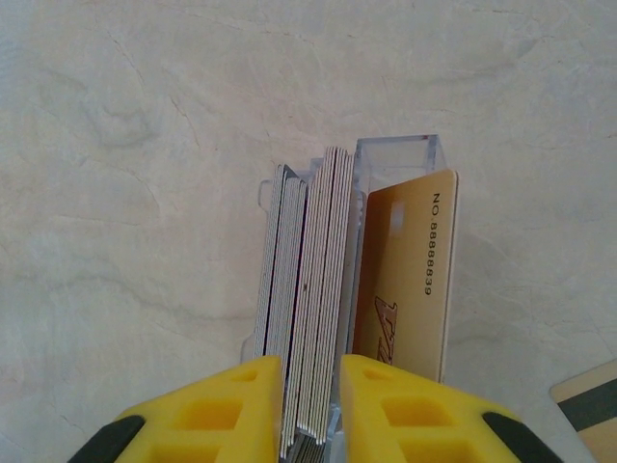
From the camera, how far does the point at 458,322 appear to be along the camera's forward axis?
0.610ft

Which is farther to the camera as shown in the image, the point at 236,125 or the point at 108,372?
the point at 108,372

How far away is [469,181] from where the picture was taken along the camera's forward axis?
18.9cm

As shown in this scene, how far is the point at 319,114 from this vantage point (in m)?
0.227

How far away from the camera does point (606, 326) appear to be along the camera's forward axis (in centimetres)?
16.1

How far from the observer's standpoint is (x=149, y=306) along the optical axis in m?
0.272

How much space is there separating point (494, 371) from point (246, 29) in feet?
0.831

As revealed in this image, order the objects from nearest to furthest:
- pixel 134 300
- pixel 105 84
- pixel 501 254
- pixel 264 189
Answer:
pixel 501 254 < pixel 264 189 < pixel 134 300 < pixel 105 84

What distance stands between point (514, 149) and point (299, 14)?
0.154 m

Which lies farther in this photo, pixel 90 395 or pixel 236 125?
pixel 90 395

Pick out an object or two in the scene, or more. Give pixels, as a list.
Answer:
- thin plastic credit cards [323,271]
- clear plastic slotted rack [397,155]

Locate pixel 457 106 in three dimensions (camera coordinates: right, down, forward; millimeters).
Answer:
(79, -65, 194)

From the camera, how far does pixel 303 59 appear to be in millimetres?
235

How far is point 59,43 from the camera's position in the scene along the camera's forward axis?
344 mm

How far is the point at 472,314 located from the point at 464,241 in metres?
0.036

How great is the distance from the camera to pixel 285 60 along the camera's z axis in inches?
9.46

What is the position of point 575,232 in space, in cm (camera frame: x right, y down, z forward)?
(12.2, 0.0, 16.9)

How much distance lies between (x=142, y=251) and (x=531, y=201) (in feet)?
0.821
